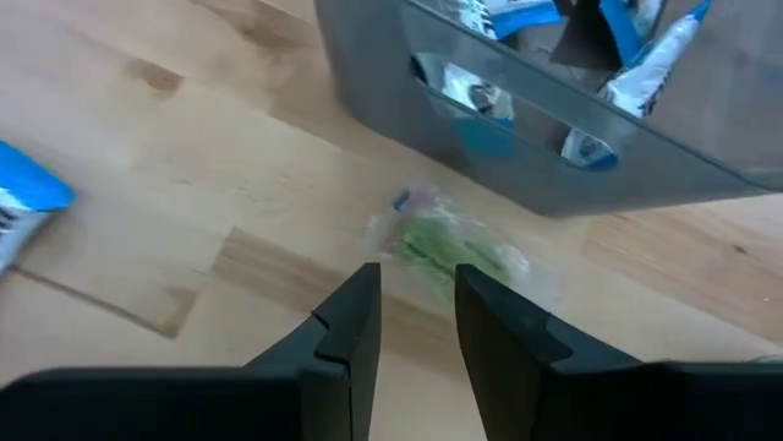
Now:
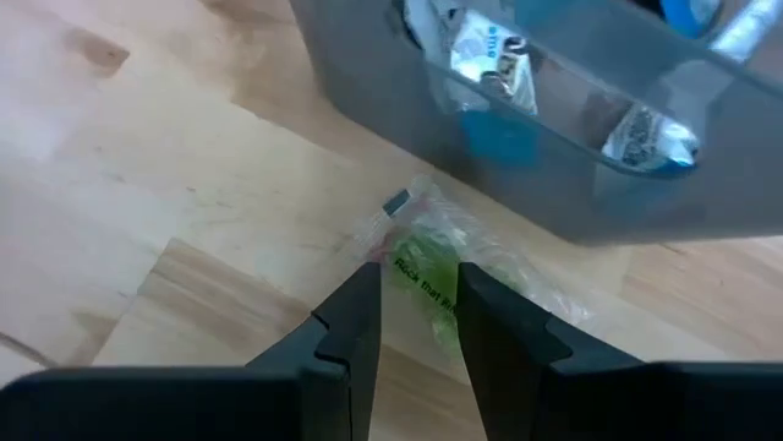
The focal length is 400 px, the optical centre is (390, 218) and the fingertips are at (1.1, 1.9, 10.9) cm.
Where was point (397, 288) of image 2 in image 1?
[406, 266]
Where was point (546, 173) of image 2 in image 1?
[519, 166]
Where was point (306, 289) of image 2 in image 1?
[341, 263]
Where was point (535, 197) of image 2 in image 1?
[511, 183]
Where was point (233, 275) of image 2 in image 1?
[283, 253]
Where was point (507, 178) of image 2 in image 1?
[489, 168]
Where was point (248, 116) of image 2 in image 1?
[282, 126]
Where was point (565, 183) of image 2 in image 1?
[533, 172]
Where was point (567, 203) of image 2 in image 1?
[535, 187]
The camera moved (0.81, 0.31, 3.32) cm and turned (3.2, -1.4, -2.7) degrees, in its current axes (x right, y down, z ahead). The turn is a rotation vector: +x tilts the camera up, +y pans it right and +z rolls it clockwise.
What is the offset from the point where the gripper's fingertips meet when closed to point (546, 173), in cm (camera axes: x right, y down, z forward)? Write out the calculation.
Match in image 1: (519, 166)
Lens distortion: small
Corrected for the turn = (519, 166) rotated by (-3.2, 1.4, 2.7) degrees = (531, 195)
Shift in y = 195 - 173 = 22 px
Pixels from centre = 195 - 218 = -23 px
Depth = (focal length × move down - pixels from centre × move ahead) / shift = (400 × 0.31 - (-23) × 3.32) / 22 = (124 - (-76.36)) / 22 = 200.36 / 22 = 9.1 cm
Right of the camera = (x - centre x) × depth / focal length = (546 - 390) × 9.1 / 400 = 3.5 cm
Down from the camera = (y - centre y) × depth / focal length = (173 - 218) × 9.1 / 400 = -1.0 cm
Offset = (right, down, depth) - fingertips = (3.5, -1.0, 9.1) - (1.1, 1.9, 10.9) = (2.4, -2.9, -1.8) cm
If I closed now, would that point be between the fingertips? no
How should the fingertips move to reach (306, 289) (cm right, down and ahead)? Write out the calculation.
Match in image 1: (341, 263)
Lens distortion: small
Corrected for the turn = (341, 263) rotated by (-3.2, 1.4, 2.7) degrees = (348, 283)
Shift in x = 348 - 306 = 42 px
Pixels from centre = 348 - 390 = -42 px
Depth = (focal length × move right - pixels from centre × move ahead) / shift = (400 × 0.81 - (-42) × 3.32) / 42 = (324 - (-139.44)) / 42 = 463.44 / 42 = 11.0 cm
Right of the camera = (x - centre x) × depth / focal length = (306 - 390) × 11.0 / 400 = -2.3 cm
Down from the camera = (y - centre y) × depth / focal length = (289 - 218) × 11.0 / 400 = 2.0 cm
Offset = (right, down, depth) - fingertips = (-2.3, 2.0, 11.0) - (1.1, 1.9, 10.9) = (-3.4, 0.1, 0.1) cm
If I closed now, would that point be between the fingertips? maybe
